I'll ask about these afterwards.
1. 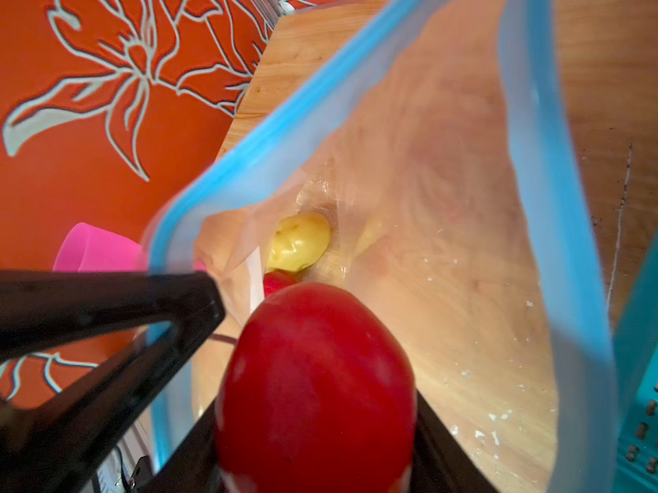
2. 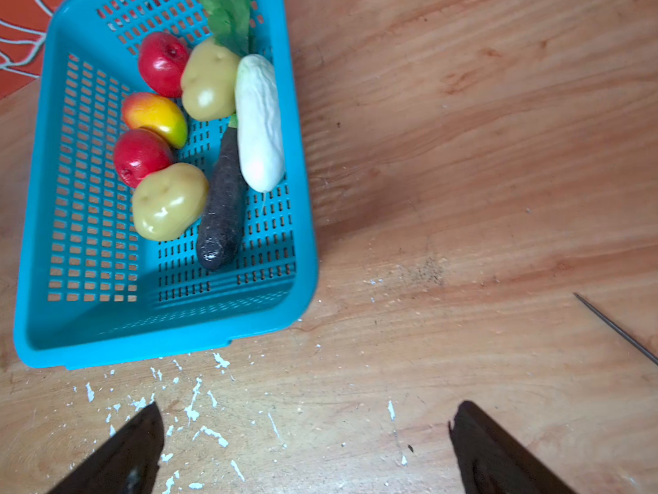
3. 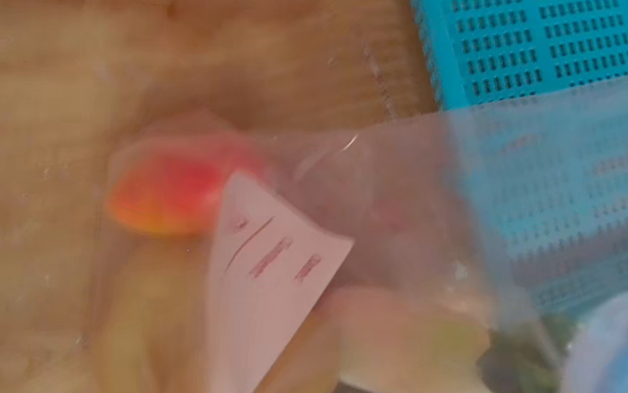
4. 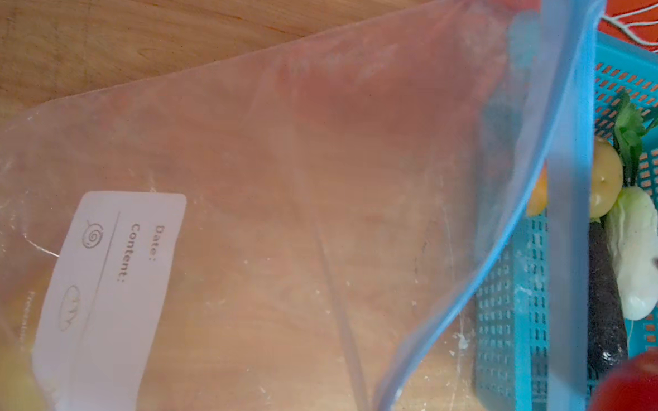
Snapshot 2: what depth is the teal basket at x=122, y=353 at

199mm.

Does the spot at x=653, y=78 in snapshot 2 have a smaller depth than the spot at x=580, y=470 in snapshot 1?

Nope.

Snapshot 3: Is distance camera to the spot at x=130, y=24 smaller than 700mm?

Yep.

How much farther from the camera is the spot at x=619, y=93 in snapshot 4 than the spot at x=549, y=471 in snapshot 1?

156mm.

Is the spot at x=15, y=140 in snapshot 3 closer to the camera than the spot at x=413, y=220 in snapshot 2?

Nope.

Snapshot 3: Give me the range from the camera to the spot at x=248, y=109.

337mm.

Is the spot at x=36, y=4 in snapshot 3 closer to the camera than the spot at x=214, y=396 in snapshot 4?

Nope.

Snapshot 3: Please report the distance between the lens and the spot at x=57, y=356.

319mm.

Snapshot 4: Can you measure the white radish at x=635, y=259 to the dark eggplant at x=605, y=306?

60mm.

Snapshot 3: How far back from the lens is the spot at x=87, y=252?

325mm.

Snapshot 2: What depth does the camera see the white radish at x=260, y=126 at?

271mm.

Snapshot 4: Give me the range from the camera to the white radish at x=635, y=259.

344mm.

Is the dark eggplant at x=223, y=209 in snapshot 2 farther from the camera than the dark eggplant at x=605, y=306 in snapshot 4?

Nope.

